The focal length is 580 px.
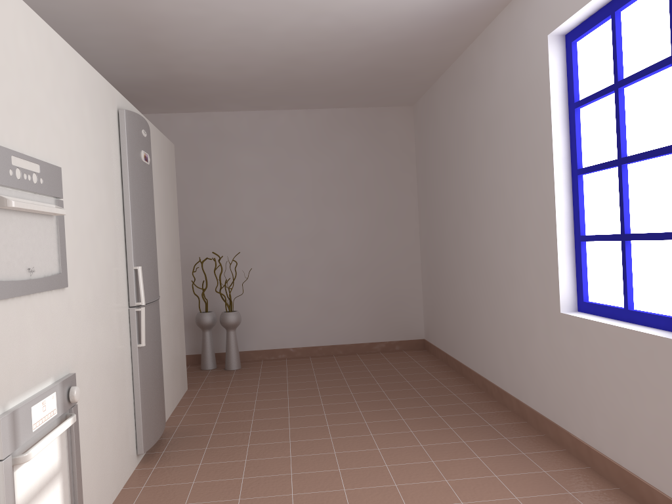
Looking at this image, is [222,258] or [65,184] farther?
[222,258]

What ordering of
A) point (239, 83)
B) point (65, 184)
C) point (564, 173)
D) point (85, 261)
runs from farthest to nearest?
1. point (239, 83)
2. point (564, 173)
3. point (85, 261)
4. point (65, 184)

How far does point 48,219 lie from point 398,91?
3.91 metres

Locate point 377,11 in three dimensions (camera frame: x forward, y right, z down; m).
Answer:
(3.47, 0.25, -1.44)

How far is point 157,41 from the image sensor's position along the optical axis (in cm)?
377

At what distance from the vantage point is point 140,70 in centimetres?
436

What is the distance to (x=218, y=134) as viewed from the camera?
5792 millimetres

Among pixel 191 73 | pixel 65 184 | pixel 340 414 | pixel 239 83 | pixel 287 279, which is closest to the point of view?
pixel 65 184

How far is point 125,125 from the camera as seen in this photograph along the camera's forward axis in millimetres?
3076

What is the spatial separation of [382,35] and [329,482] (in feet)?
9.17

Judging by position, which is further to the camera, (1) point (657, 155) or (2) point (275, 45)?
(2) point (275, 45)

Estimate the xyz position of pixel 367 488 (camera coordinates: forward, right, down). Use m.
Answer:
(2.66, 0.15, 1.08)

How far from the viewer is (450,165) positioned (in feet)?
15.7

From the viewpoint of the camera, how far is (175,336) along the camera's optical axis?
172 inches

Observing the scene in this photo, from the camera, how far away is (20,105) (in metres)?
1.90

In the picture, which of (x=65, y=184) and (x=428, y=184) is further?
(x=428, y=184)

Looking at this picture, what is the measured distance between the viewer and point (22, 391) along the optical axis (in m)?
1.81

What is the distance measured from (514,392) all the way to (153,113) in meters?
4.23

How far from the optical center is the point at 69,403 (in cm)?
213

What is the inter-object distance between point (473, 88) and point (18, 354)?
11.2 ft

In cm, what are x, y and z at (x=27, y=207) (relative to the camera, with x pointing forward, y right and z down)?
(179, -95, -14)

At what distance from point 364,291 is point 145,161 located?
10.1 ft

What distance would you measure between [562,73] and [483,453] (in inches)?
78.9
